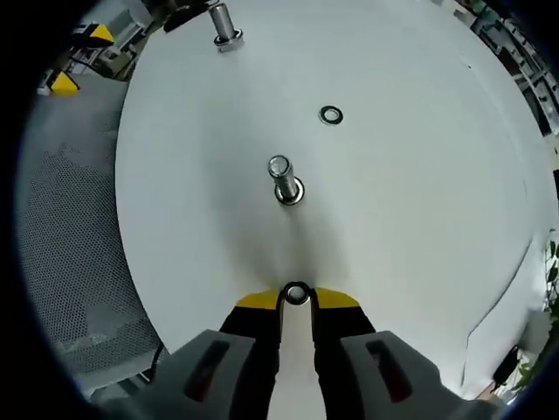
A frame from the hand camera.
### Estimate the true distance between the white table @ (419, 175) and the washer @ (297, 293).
13.7 centimetres

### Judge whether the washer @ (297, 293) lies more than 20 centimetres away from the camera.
No

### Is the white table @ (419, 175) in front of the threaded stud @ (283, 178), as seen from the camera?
No

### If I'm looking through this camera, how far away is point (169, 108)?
15.0 centimetres

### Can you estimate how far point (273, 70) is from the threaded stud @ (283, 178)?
14.4 centimetres

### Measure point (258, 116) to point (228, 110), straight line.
3.2 centimetres

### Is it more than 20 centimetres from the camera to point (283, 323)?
No

